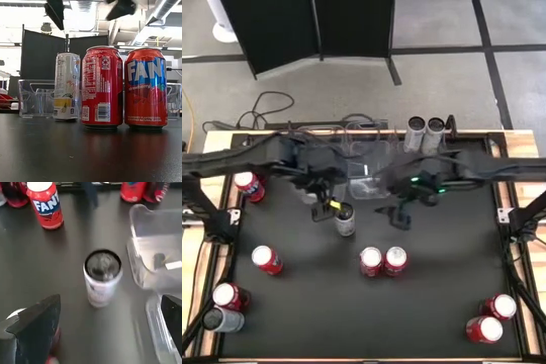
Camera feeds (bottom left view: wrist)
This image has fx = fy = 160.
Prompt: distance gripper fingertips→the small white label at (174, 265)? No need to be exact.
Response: approx. 0.36 metres

